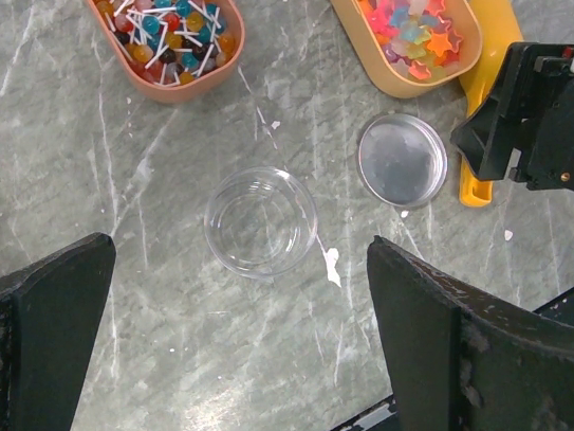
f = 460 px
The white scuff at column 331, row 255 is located 262 mm from the end effector's fingertips.
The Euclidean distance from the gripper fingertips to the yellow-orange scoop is 422 mm.
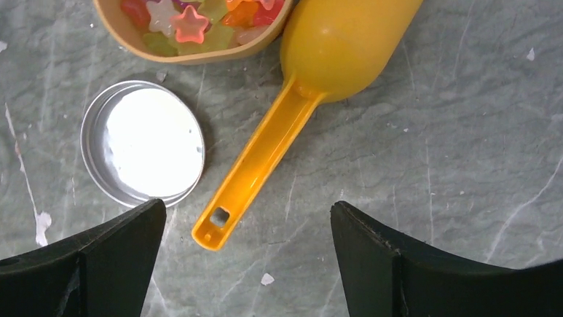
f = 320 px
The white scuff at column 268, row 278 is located 105 mm from the end effector's fingertips.
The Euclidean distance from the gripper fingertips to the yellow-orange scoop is 96 mm.
